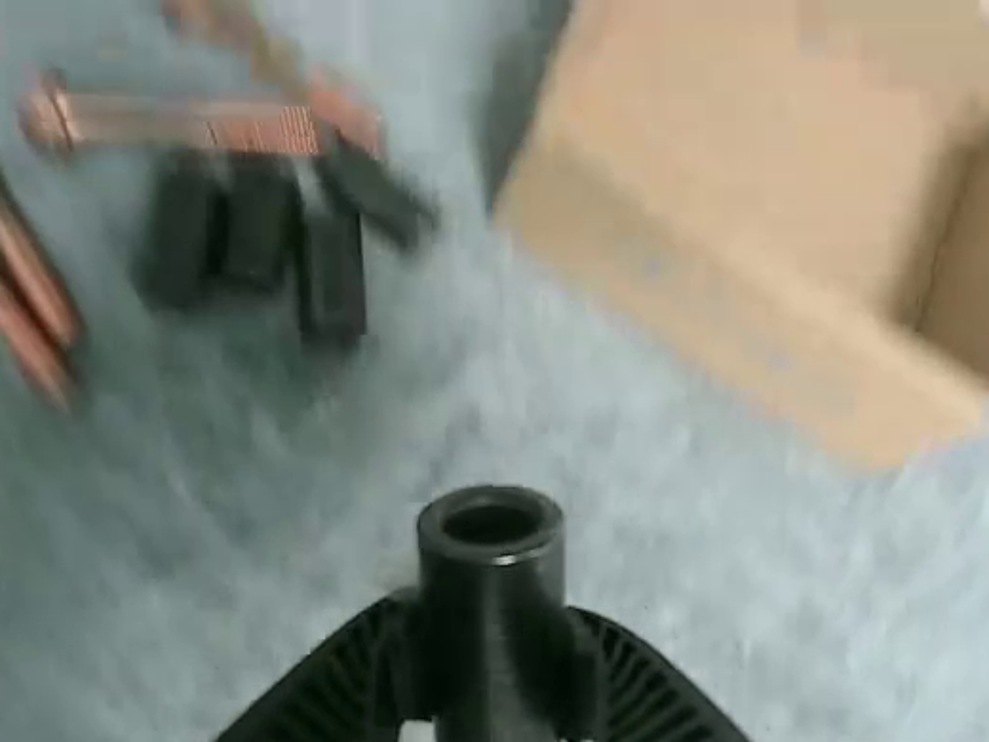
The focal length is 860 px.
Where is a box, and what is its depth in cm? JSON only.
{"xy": [750, 324], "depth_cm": 25.4}
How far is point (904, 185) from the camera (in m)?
0.330
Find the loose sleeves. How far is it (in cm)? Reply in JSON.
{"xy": [257, 231], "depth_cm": 22.7}
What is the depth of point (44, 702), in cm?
19.0
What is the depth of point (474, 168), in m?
0.269
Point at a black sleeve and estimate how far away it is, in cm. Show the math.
Location: (489, 573)
Edges: (413, 639), (574, 623)
Apparent size = √((574 - 413)² + (639 - 623)²) = 162 px
Real size ≈ 2.2 cm
Distance = focal length × real size / apparent size = 860 × 2.2 / 162 = 11.7 cm
